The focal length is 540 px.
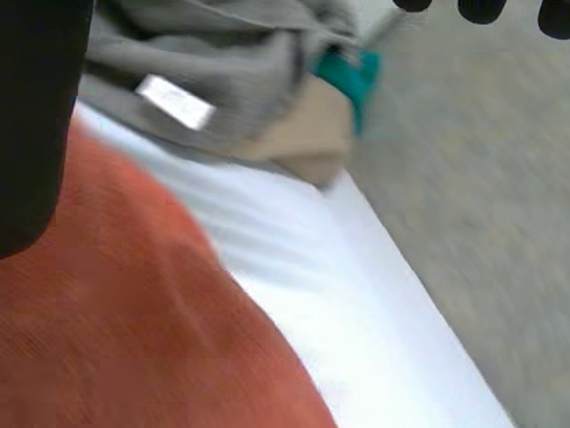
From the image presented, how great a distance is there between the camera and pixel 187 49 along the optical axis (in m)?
0.47

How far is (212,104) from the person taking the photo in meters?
0.44

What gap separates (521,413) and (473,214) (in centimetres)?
24.4

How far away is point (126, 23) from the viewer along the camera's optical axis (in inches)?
18.62

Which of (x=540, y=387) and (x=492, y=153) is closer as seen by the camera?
(x=540, y=387)

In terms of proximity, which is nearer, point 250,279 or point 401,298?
point 250,279

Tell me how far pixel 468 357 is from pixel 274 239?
33.5 cm

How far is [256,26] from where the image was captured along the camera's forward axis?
0.48 m

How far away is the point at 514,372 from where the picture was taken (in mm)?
608

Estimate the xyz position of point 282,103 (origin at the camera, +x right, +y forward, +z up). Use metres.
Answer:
(-0.002, 0.511, 0.105)

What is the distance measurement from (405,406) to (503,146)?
1.336 ft

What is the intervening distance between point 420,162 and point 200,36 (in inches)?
15.81

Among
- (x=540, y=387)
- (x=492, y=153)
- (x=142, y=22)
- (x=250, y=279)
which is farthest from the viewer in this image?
(x=492, y=153)

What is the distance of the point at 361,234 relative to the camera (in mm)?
652

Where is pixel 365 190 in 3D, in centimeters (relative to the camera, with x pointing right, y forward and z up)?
(12.2, 80.7, 3.5)

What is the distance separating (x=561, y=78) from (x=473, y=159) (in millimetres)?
147

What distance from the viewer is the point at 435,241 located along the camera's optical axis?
0.71m

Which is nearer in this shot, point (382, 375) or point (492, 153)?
point (382, 375)

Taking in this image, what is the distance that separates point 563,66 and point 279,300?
0.52 m

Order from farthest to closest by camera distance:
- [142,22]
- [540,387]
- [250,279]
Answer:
[540,387] > [142,22] > [250,279]

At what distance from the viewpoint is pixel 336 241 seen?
563 mm

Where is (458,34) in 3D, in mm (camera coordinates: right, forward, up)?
(256, 773, 264)

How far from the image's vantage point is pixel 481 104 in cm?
72.1
